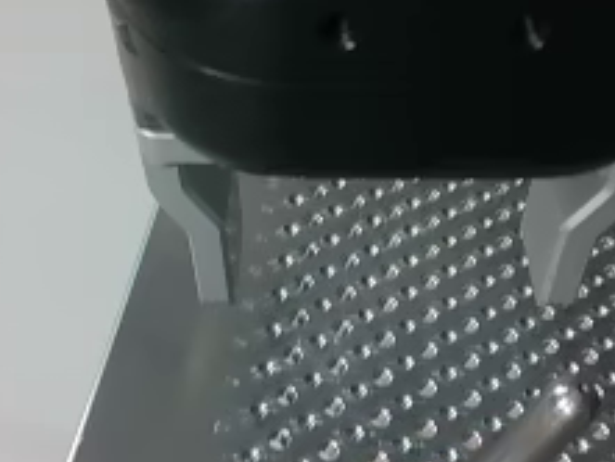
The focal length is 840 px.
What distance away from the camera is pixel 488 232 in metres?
0.437

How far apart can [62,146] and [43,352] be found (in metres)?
0.119

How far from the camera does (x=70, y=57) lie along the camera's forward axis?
1.527 ft

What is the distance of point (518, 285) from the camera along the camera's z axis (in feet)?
1.367

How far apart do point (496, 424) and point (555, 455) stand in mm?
178

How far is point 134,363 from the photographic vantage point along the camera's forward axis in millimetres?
336

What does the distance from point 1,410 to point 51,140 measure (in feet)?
0.487

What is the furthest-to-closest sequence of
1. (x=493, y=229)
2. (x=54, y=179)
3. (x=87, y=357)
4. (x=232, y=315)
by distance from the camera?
1. (x=493, y=229)
2. (x=54, y=179)
3. (x=232, y=315)
4. (x=87, y=357)

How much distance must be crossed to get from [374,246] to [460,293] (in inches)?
1.86

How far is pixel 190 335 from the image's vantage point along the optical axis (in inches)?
13.79

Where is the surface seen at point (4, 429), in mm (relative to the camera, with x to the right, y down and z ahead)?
(-110, 72, 309)

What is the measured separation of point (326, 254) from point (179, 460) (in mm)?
125

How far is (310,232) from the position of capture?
40.5 cm

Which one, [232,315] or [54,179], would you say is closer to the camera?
[232,315]

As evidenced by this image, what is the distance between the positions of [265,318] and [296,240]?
0.049 metres

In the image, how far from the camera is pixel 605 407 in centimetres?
38.1

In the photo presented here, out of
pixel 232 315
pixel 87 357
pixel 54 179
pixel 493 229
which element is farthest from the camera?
pixel 493 229

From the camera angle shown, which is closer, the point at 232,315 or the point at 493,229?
the point at 232,315

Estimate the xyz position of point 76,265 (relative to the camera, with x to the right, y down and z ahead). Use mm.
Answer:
(-99, 15, 365)

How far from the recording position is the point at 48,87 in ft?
1.443

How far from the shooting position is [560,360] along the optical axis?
1.288 ft

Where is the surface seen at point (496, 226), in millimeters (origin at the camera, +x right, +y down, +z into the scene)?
(99, -2, 441)

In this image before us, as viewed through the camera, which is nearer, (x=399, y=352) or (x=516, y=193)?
(x=399, y=352)
